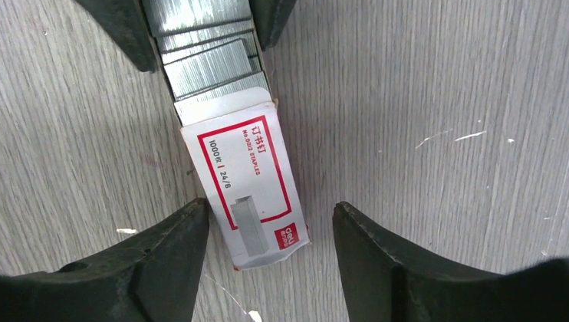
Q: Point (396, 93) or point (32, 52), farther from camera?
(A) point (396, 93) (B) point (32, 52)
A: (A) point (396, 93)
Q: Which of point (485, 259) and point (185, 6) is at the front, depth-wise?
(A) point (485, 259) (B) point (185, 6)
A: (B) point (185, 6)
Q: Is point (348, 169) or point (234, 137) the nearer one?
(A) point (348, 169) (B) point (234, 137)
A: (B) point (234, 137)
